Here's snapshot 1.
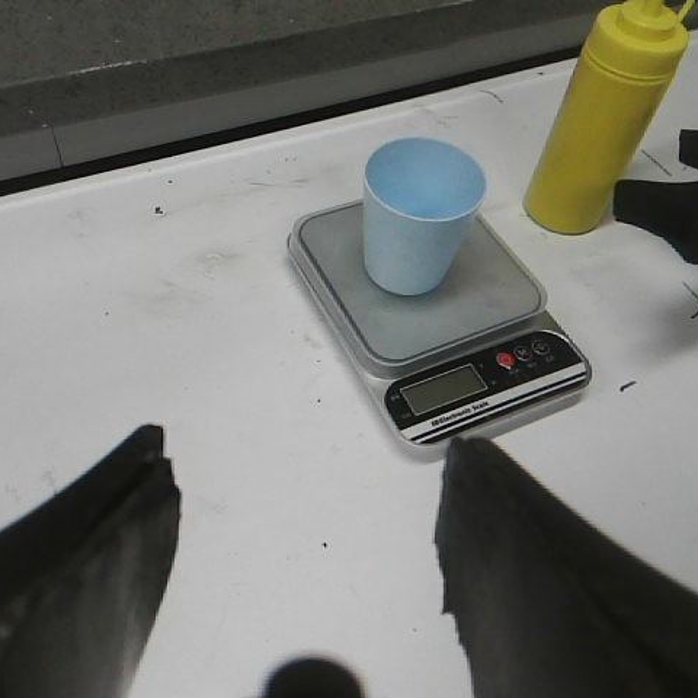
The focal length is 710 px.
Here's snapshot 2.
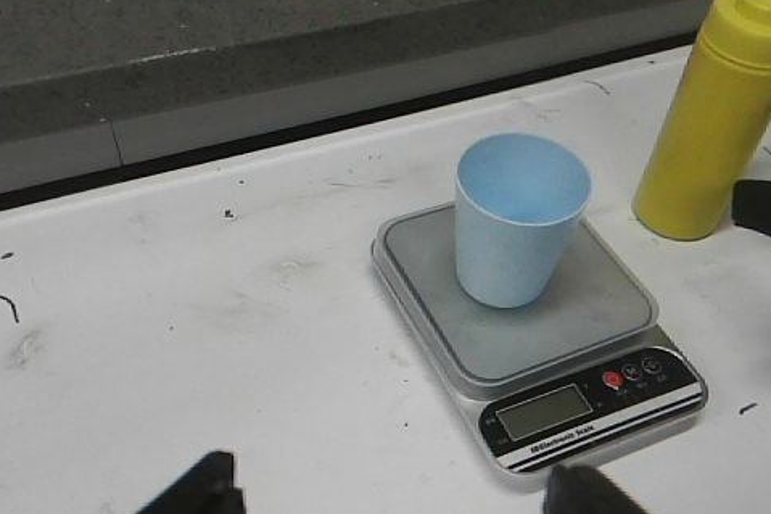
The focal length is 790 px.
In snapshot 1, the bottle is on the right.
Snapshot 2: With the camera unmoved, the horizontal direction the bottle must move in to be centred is left.
